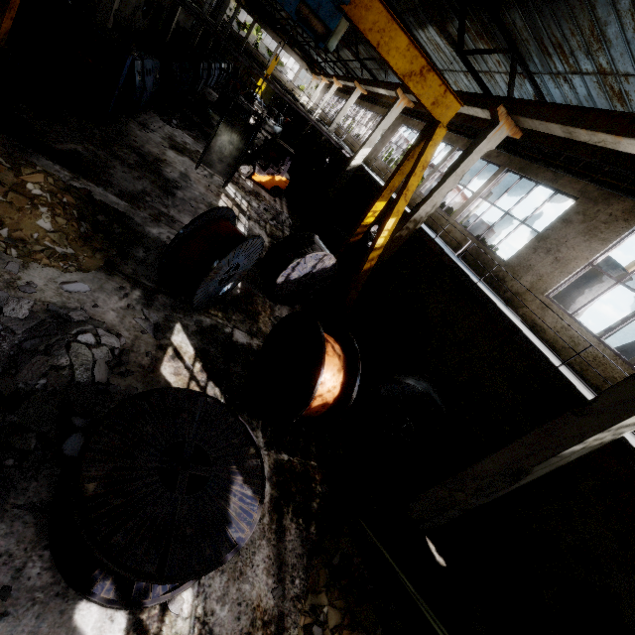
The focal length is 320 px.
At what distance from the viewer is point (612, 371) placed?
721cm

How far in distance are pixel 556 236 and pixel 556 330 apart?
317 cm

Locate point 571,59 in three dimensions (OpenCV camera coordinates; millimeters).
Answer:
(6774, -6907, 8484)

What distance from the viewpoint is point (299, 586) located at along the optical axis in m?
4.34

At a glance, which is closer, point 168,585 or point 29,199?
point 168,585

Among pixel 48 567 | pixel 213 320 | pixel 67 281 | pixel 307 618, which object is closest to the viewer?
pixel 48 567

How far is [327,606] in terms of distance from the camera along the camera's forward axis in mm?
4387

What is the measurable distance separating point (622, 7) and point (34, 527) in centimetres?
1258

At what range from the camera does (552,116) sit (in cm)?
782

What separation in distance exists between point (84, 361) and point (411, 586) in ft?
17.6

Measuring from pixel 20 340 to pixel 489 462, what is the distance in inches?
292

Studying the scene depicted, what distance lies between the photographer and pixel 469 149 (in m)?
9.85

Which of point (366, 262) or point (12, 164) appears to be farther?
point (366, 262)

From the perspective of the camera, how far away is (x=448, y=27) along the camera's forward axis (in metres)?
11.9

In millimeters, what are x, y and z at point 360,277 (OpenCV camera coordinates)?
(1418, -1320, 10430)

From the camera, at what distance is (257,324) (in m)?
7.96

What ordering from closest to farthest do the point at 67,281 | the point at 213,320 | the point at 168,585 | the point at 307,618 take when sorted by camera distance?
1. the point at 168,585
2. the point at 307,618
3. the point at 67,281
4. the point at 213,320

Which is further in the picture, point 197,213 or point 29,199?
point 197,213

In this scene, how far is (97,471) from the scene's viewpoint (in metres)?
3.03

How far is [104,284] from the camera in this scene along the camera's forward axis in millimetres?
5773

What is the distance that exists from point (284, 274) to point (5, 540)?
6628mm

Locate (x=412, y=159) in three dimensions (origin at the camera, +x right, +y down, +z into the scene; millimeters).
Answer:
(2933, -4899, 9828)

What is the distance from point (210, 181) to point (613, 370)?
45.9ft
